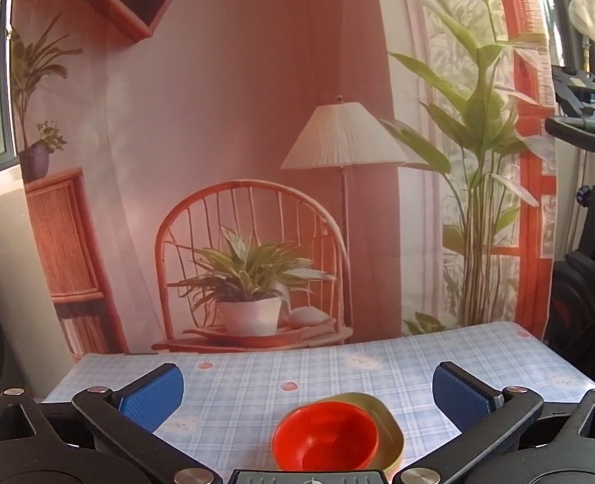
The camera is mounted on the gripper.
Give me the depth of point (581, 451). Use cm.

5.0 cm

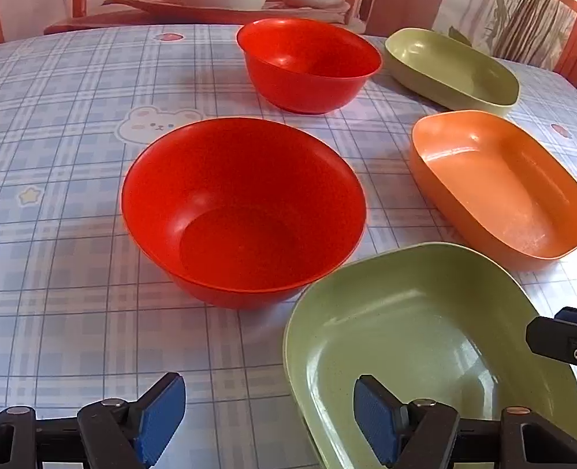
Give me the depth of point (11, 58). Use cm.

37.9 cm

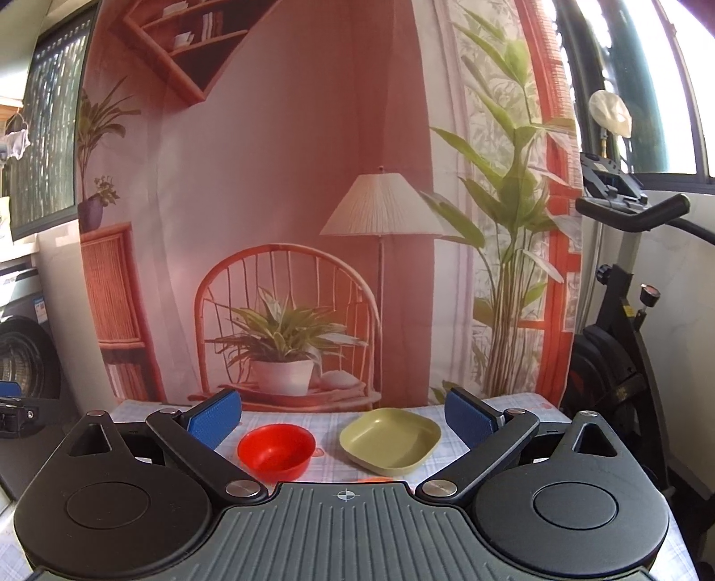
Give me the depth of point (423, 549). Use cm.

4.1 cm

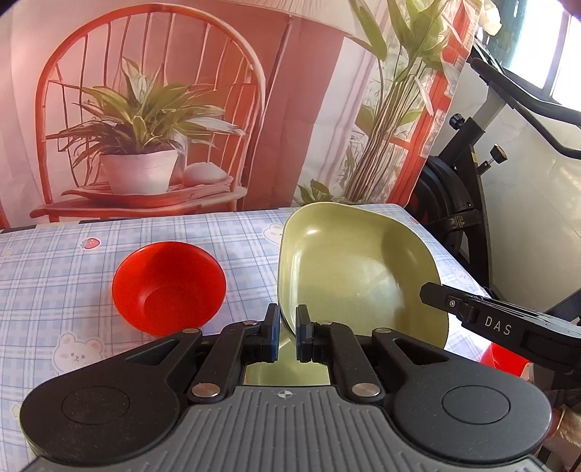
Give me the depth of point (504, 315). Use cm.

11.6 cm

